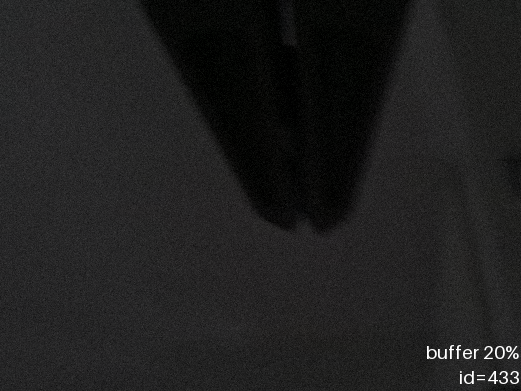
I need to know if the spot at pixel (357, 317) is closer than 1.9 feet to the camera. no
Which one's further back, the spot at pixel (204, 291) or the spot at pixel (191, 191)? the spot at pixel (204, 291)
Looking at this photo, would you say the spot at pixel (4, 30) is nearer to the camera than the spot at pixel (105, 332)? yes
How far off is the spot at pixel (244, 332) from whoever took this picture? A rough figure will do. 4 feet
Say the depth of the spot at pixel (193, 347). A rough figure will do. 4 feet
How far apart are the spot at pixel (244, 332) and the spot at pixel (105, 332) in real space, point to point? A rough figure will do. 1 foot
